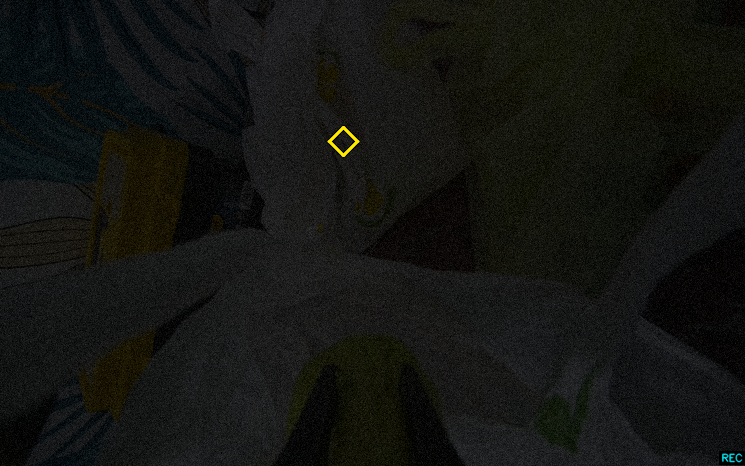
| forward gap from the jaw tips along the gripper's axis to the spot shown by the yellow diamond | 18.0 centimeters |
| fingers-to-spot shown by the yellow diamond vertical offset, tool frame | 4.9 centimeters up |
